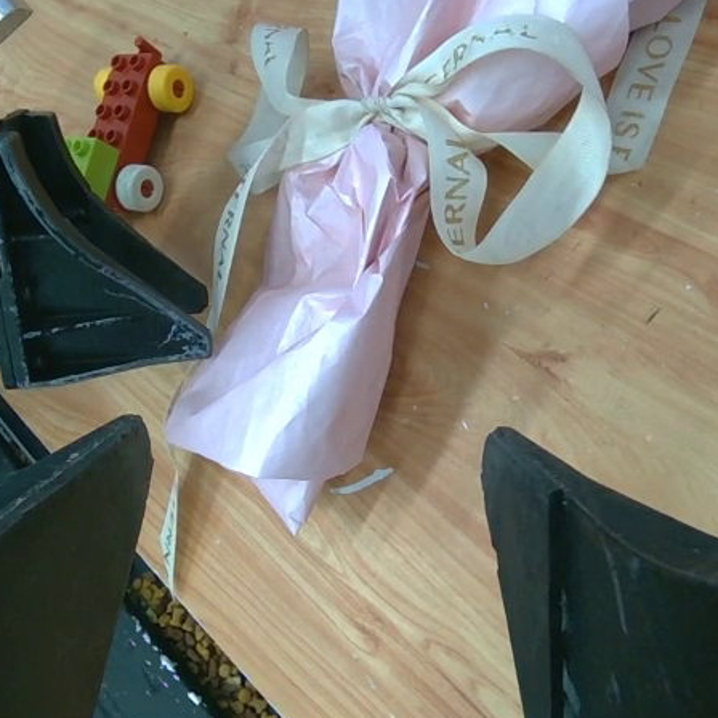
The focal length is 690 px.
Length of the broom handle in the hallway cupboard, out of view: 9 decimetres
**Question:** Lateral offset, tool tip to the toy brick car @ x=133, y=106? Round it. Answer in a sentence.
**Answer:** The side offset from the fingertips to the toy brick car @ x=133, y=106 works out to 5 inches to the left.

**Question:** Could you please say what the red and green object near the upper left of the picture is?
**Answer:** A toy brick car.

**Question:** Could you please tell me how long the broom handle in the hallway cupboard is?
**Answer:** The broom handle is 9 decimetres long.

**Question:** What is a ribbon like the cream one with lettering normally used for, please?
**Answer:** It is normally used for tying and decorating gifts or bouquets.

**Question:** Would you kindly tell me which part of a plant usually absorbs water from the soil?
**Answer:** The roots.

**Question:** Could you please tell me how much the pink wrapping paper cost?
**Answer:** I can't tell from the photo.

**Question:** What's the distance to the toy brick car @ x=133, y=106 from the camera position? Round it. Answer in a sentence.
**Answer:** The toy brick car @ x=133, y=106 appears at a camera distance of 16 inches.

